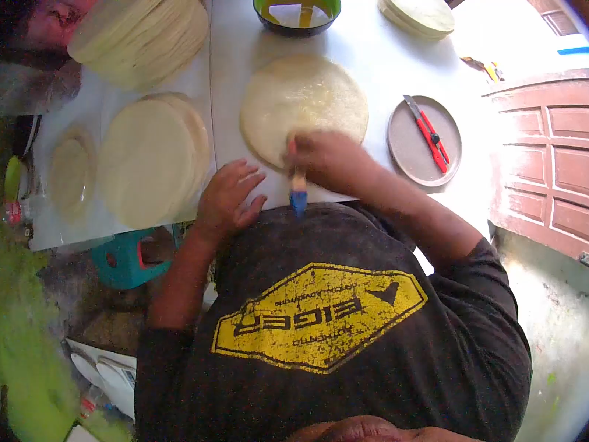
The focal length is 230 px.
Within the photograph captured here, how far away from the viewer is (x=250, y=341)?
0.19 metres

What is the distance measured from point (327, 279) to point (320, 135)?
0.19 metres

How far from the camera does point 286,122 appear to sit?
36.4 centimetres

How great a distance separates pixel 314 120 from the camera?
37.3 centimetres

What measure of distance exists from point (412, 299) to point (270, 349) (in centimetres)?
15.4

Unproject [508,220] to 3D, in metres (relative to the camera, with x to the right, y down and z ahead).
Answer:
(1.287, -0.025, 0.899)

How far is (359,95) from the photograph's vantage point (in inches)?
14.40

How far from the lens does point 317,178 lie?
1.014 feet

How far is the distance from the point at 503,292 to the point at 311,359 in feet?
0.82

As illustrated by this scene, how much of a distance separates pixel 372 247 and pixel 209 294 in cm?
24.5

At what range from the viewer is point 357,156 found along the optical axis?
28.9 centimetres

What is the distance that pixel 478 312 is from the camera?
178 millimetres

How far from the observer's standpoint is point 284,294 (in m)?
0.24

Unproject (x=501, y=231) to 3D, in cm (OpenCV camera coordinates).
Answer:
(147.1, 5.1, 109.6)

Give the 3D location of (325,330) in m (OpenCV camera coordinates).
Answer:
(0.031, 0.110, 0.209)

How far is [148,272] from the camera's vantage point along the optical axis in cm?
34.1
